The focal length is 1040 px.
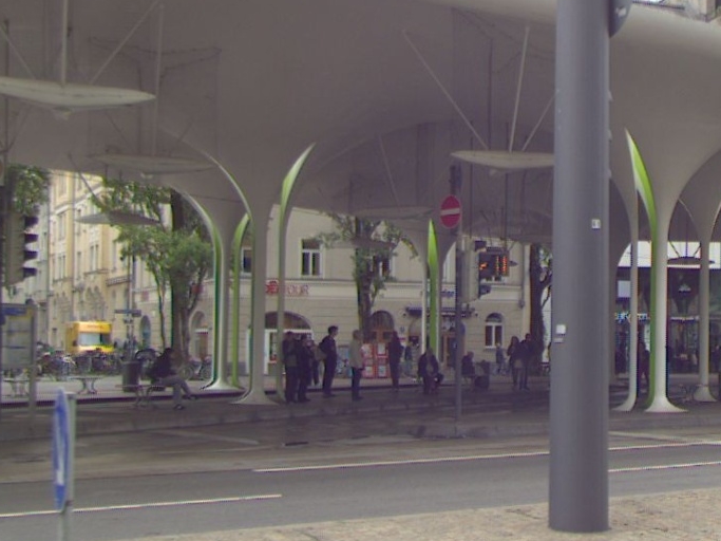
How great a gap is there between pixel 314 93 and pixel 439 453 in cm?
1155

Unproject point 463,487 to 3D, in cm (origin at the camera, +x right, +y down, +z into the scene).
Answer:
(97, 195, 960)

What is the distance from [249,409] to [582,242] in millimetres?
15079

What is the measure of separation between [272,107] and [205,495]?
14.8m

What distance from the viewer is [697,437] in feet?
48.8

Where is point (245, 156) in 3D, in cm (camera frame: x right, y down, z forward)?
(-254, -246, 2441)

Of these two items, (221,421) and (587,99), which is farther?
(221,421)

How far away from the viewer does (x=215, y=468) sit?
12.0 m

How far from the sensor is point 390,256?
56.0 metres

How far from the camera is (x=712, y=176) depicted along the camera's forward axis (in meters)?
26.9

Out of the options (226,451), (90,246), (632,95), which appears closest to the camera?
(226,451)

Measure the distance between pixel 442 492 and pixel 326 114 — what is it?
15.5 meters

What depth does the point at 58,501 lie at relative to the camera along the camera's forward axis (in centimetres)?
929

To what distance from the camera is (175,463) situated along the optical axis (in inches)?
505

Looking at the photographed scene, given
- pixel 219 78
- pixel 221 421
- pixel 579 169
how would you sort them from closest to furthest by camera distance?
pixel 579 169 → pixel 221 421 → pixel 219 78

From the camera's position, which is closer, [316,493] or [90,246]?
[316,493]

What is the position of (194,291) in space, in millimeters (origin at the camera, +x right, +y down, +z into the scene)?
(-7420, 945, 49045)

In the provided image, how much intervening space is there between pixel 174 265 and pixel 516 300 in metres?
19.4

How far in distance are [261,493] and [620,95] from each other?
45.5 feet

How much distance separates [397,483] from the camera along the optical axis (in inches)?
394

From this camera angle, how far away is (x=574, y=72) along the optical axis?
700 centimetres

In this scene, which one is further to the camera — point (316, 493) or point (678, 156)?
point (678, 156)

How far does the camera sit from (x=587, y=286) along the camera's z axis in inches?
274
